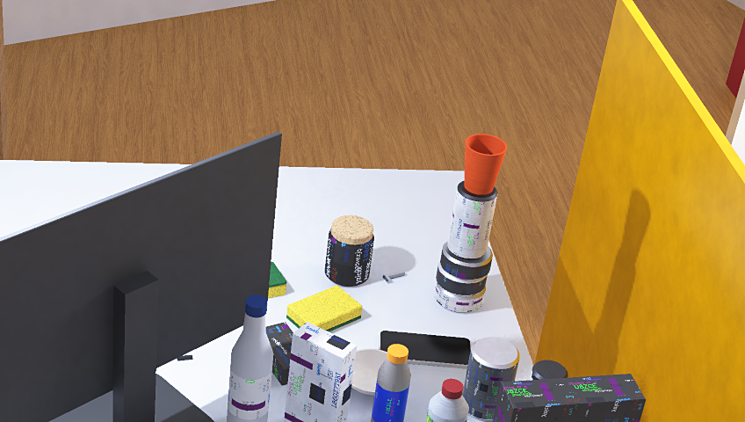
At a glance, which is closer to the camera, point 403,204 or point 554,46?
point 403,204

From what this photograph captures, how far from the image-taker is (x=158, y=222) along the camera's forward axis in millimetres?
1795

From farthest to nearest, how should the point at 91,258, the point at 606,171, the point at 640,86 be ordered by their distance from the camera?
the point at 606,171, the point at 640,86, the point at 91,258

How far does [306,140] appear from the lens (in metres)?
4.331

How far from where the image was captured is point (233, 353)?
191.0cm

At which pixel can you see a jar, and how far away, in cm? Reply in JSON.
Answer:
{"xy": [350, 251], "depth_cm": 226.6}

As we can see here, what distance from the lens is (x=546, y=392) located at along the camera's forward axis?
169.4cm

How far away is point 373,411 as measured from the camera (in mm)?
2010

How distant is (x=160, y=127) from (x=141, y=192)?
259.0 cm

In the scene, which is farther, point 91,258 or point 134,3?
point 134,3

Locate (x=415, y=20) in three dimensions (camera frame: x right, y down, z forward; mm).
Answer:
(163, -727, 5174)

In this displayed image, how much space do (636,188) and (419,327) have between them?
48.6cm

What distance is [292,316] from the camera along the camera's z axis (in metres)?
2.205

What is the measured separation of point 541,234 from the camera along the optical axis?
4.023 metres

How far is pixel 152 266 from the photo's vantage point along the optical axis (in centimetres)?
182.7

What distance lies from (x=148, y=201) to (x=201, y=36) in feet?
10.427

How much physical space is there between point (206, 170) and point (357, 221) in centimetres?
52.9

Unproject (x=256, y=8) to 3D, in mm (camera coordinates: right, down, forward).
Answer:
(-439, -764, 5110)

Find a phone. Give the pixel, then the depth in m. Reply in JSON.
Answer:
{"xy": [430, 348], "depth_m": 2.185}
